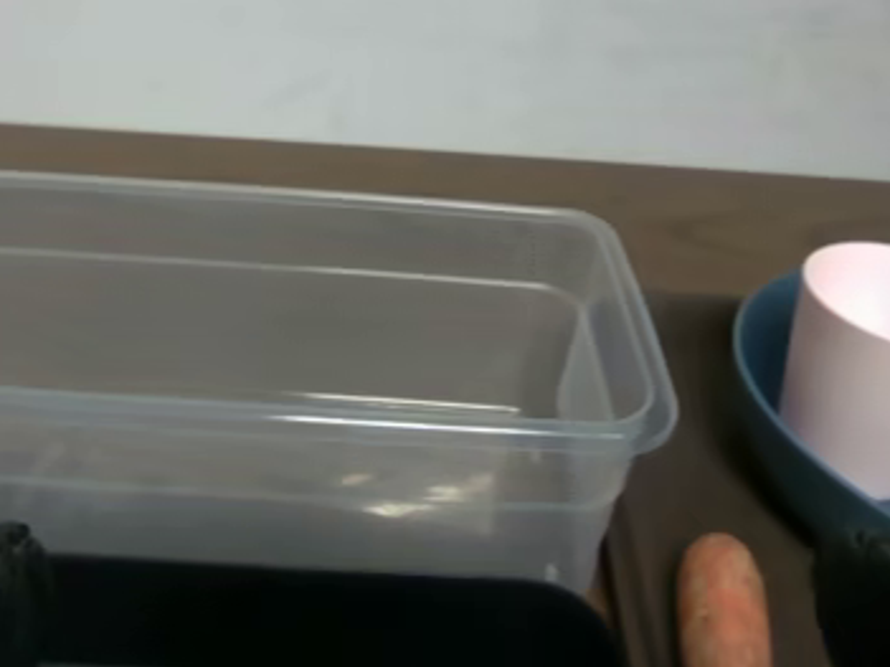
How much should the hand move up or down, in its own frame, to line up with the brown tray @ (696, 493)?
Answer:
Down: 15.0cm.
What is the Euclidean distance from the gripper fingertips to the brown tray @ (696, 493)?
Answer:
26.2cm.
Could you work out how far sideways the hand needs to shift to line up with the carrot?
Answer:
Right: 8.8cm.
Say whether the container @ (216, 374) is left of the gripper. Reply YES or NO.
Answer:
YES.
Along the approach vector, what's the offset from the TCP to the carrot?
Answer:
10.1cm.
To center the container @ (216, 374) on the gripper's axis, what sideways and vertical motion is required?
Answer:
Left: 9.4cm and down: 12.6cm.
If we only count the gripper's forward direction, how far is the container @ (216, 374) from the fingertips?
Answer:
23.5cm.
